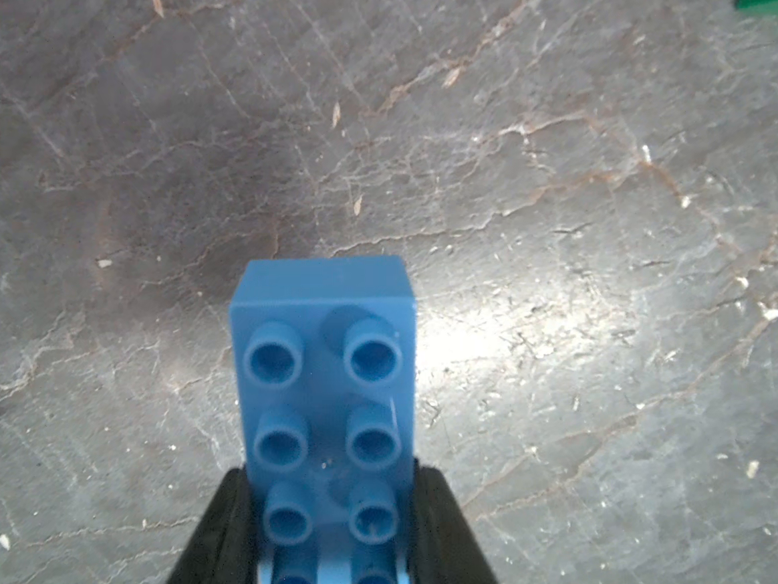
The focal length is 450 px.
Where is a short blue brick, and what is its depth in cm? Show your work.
Location: (319, 316)
Opposite edges: (243, 431), (412, 429)
Size in pixels = √((412 − 243)² + (431 − 429)²) = 169 px
Actual size ≈ 3.1 cm
Distance from the camera = focal length × actual size / size in pixels = 450 × 3.1 / 169 = 8.3 cm
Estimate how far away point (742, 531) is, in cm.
16.2
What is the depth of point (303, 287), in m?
0.080
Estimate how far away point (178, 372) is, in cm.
14.4
